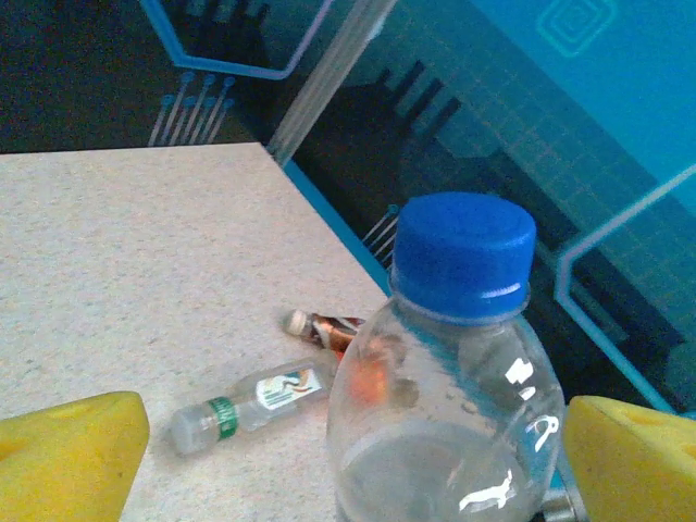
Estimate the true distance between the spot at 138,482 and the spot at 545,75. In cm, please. Approximately 68.0 cm.
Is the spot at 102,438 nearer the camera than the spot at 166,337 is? yep
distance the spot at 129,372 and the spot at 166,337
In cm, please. Just about 5.6 cm.
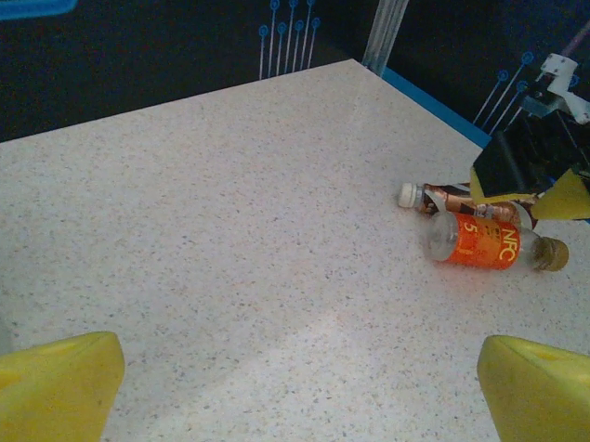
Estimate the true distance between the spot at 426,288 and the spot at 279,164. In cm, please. Approximately 25.0 cm.
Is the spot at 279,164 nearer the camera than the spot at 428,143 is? yep
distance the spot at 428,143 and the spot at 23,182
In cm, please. Just about 57.4 cm.
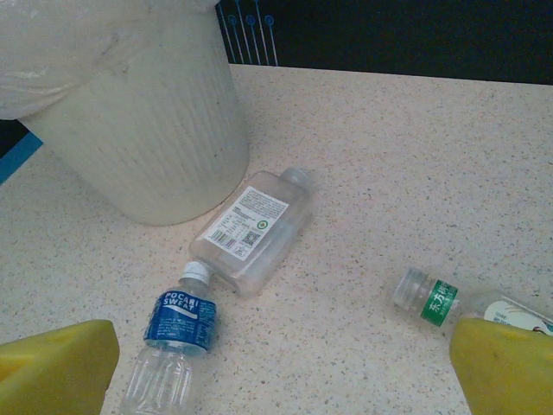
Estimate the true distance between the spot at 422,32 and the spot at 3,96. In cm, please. Approximately 52.5 cm.
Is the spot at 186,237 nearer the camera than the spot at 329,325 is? nope
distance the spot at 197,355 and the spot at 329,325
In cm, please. Just about 13.4 cm.
